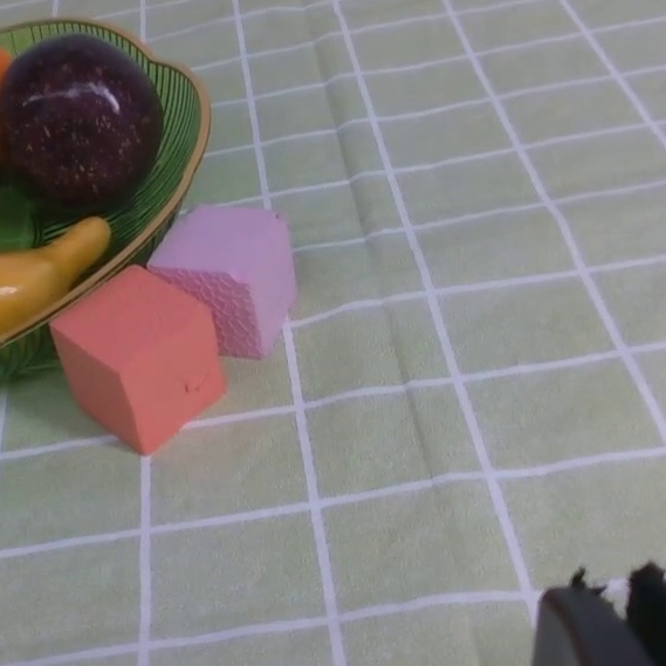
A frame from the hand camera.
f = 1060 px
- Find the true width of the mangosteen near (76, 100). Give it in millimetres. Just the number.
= 58
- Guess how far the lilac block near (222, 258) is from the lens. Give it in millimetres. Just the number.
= 323
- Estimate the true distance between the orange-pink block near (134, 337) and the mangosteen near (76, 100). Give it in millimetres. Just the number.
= 110
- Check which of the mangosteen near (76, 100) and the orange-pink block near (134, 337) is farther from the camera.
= mangosteen
